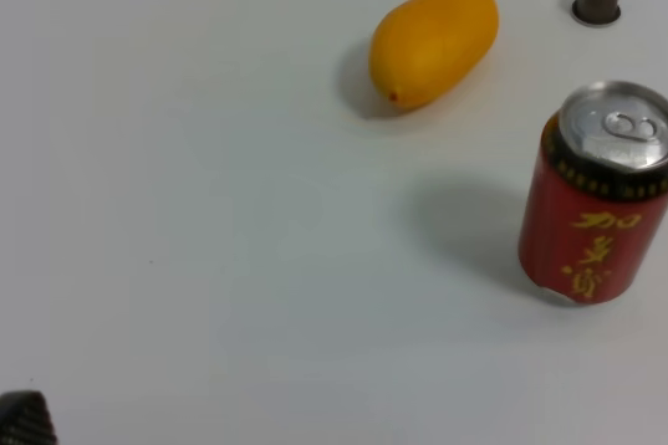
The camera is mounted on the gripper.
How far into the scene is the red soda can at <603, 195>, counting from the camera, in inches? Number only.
13.2

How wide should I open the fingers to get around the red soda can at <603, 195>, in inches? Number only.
2.5

